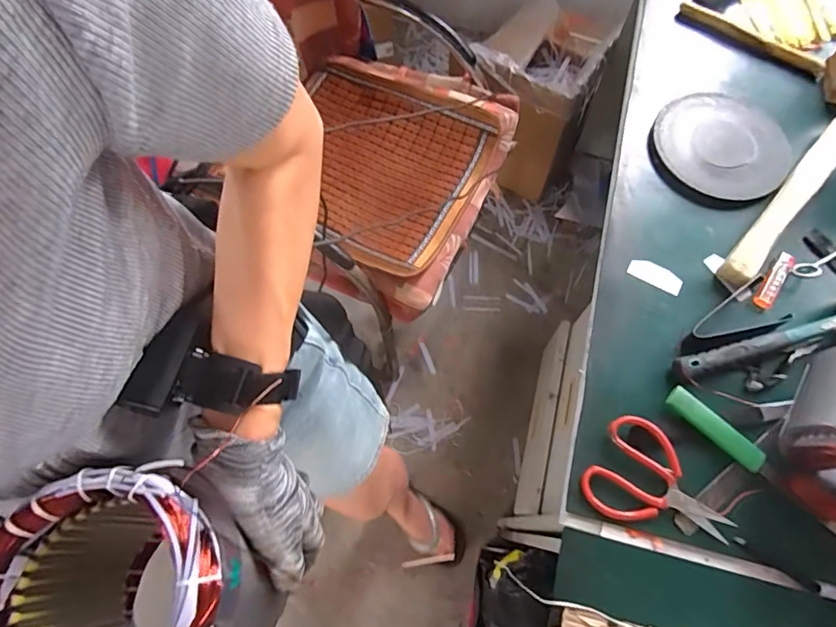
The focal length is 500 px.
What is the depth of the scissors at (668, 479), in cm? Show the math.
Edges: (625, 414), (726, 545)
True size parallel to the image plane ≈ 17.8 cm
Size in the image = √((726 - 625)² + (545 - 414)²) = 165 px
Depth = focal length · true size / size in the image = 500 · 17.8 / 165 = 53.9 cm
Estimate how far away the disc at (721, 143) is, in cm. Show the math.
Edges: (650, 151), (794, 152)
True size parallel to the image plane ≈ 21.1 cm
Size in the image = √((794 - 650)² + (152 - 151)²) = 144 px
Depth = focal length · true size / size in the image = 500 · 21.1 / 144 = 73.3 cm
